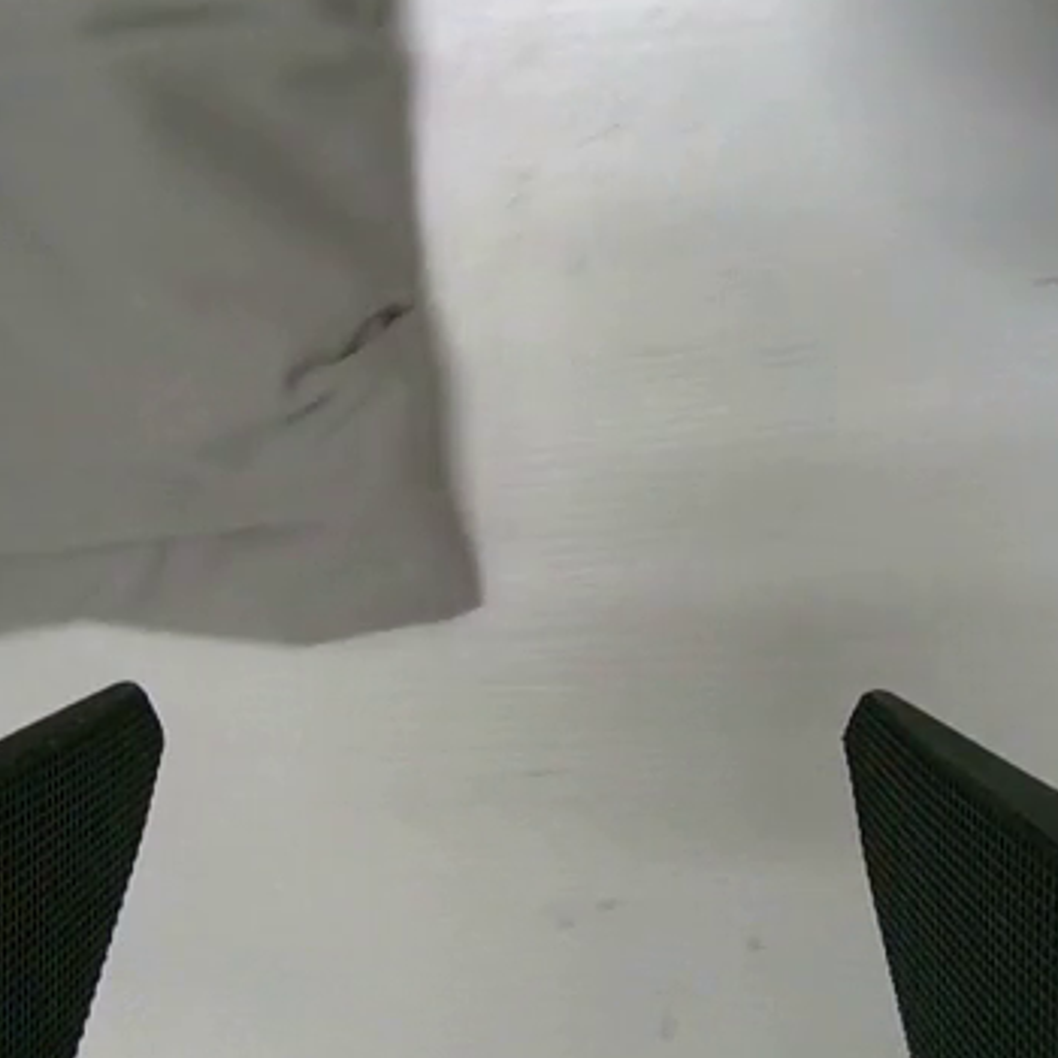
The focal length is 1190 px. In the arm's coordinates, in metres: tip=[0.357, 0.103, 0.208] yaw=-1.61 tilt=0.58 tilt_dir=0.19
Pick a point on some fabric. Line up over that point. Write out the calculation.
Fabric: at (7, 294)
Where the gripper would land: (633, 412)
Error right in the image ~ -0.170 m
Error up in the image ~ 0.033 m
Image right, in the arm's axes = (cos(yaw), sin(yaw)) = (cos(-1.61), sin(-1.61)) = (-0.039, -0.999)
Image up, in the arm's axes = (-sin(yaw), cos(yaw)) = (0.999, -0.039)
Move = error right * image right + error up * image up = -0.170 * (-0.039, -0.999) + 0.033 * (0.999, -0.039) = (0.040, 0.169) m
New position = tip + move = (0.357, 0.103) + (0.040, 0.169) = (0.397, 0.272) m
Distance to move = sqrt(0.040**2 + 0.169**2) = 0.174 m
Lined up already (within 0.02 m)? 0.174 >= 0.02, so no
